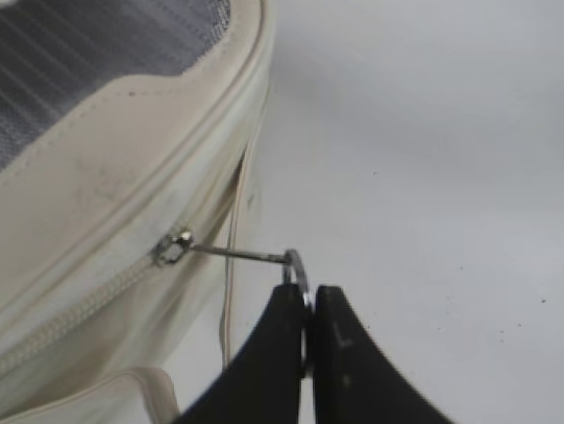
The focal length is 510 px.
Hey, which is nearer the camera, the point at column 464, row 99 or the point at column 368, row 389?
The point at column 368, row 389.
Camera distance of the point at column 465, row 136?
About 11.6 inches.
Find the distance between the point at column 559, row 163 and the camera.
About 11.4 inches.
The point at column 464, row 99 is how far from the point at column 465, row 136?
About 1.0 inches.
How far is the point at column 370, row 54 to the point at column 297, row 174?
About 3.8 inches.
